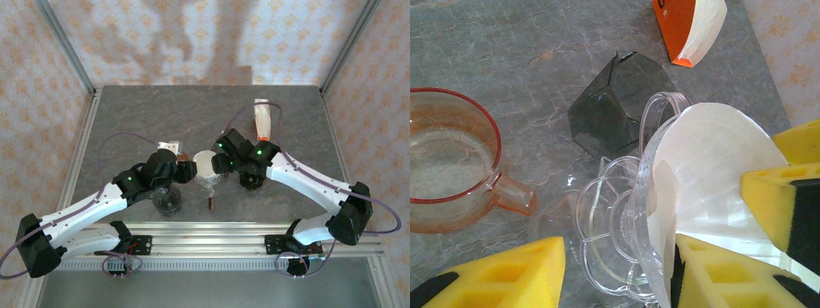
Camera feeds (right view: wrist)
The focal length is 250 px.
Input: To get the tool pointing straight at the filter pack at (685, 28), which way do I go and by how much? I need it in centimeters.
Output: 10.6 cm to the right and 7.8 cm up
Input: What is the white coffee filter at (711, 167)'s position relative to the fingertips, in the tool frame? I need it in centimeters.
Output: 5.4 cm to the right, 0.4 cm up and 5.6 cm forward
Input: The orange measuring cup at (448, 161) sits on which side of the fingers, left or right?
Output: left
Input: Suppose you drive the end effector forward by 17 cm. Would you still come up short of the orange measuring cup at (448, 161)?
Output: no
